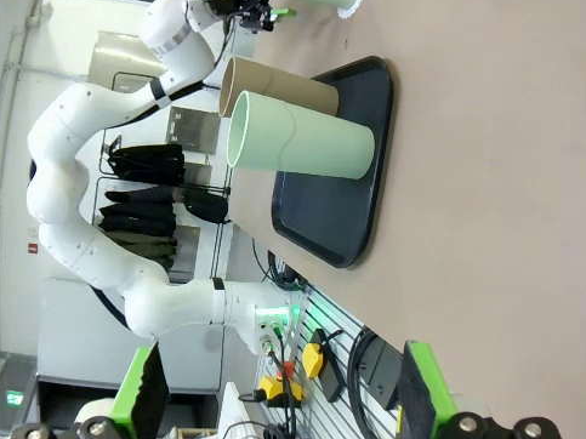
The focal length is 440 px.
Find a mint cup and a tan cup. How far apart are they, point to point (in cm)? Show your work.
Mint cup: pixel (276, 135), depth ≈ 45.3 cm
Tan cup: pixel (265, 80), depth ≈ 55.8 cm
Gap in the image plane ≈ 9.9 cm
Depth gap = 55.8 − 45.3 = 10.5 cm
Straight-line distance = √(gap in the image plane² + depth gap²) = √(9.9² + 10.5²) = 14.4 cm
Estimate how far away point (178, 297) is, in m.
0.976
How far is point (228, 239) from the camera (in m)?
4.686
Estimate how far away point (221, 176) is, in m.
4.566
